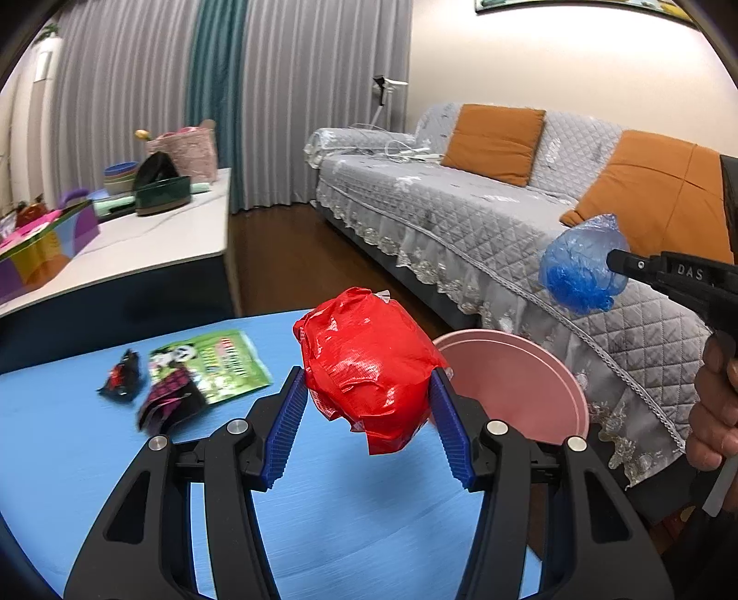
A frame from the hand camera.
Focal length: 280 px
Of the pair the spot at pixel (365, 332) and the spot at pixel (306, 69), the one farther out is the spot at pixel (306, 69).
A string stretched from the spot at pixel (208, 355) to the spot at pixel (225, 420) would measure 3.1 inches.
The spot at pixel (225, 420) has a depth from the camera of 8.5 inches.
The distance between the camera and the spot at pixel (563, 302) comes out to 8.0 inches.
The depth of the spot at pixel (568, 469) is 2.0 inches.
